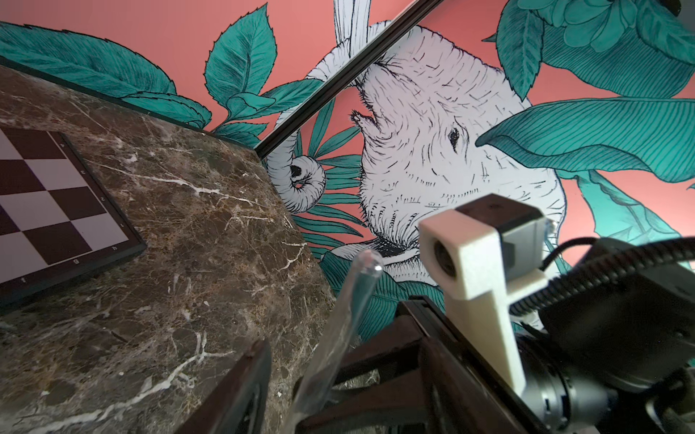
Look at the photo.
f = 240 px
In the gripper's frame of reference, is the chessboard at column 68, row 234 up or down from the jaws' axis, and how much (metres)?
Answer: 0.028 m down
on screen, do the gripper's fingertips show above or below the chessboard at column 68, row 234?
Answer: below
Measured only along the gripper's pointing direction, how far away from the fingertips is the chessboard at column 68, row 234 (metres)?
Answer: about 0.122 m
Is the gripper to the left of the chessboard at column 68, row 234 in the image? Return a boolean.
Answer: false
